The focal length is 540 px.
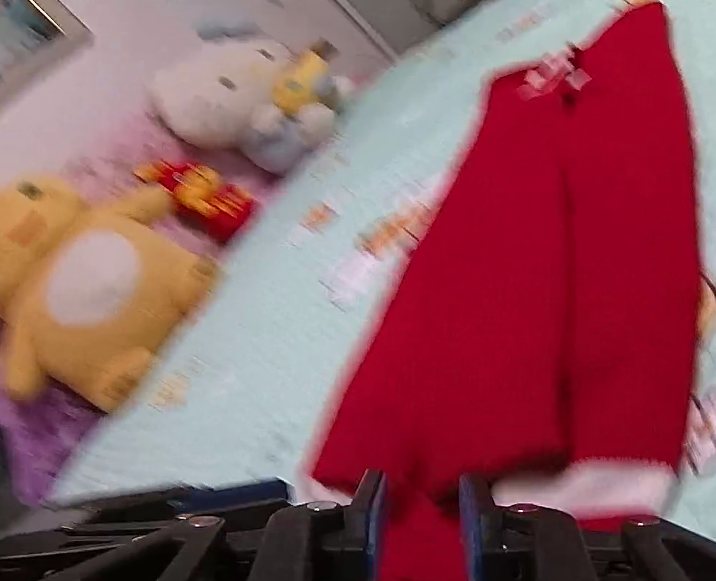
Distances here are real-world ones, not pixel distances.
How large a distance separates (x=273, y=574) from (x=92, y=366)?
1120 millimetres

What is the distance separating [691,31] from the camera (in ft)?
1.269

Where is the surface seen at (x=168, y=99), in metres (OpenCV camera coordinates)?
(-0.568, -0.570, 1.488)

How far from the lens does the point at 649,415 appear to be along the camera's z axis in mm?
168

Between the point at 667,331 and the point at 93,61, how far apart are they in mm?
1995

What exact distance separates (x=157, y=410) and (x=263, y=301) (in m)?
0.263

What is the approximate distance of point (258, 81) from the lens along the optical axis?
60.26 inches

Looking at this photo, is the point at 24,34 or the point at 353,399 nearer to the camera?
the point at 353,399

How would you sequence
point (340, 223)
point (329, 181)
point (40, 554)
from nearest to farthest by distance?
point (40, 554)
point (340, 223)
point (329, 181)

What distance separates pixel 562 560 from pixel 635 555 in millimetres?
12

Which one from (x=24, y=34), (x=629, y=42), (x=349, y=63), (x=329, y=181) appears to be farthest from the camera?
(x=349, y=63)

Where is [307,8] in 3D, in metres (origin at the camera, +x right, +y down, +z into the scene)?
(-0.277, -1.373, 2.404)

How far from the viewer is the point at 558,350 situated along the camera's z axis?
0.686ft

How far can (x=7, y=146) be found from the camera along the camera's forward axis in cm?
141.2

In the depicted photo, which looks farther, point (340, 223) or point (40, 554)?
point (340, 223)

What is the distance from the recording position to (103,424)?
41.54 inches

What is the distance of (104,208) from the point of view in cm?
120.3

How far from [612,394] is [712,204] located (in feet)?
0.416

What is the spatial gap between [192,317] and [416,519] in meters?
1.010

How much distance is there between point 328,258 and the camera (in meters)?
0.664

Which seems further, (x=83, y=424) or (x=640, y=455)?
(x=83, y=424)

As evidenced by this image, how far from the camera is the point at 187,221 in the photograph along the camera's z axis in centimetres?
150.4

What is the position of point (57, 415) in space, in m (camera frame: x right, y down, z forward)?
(-0.667, 0.249, 1.047)
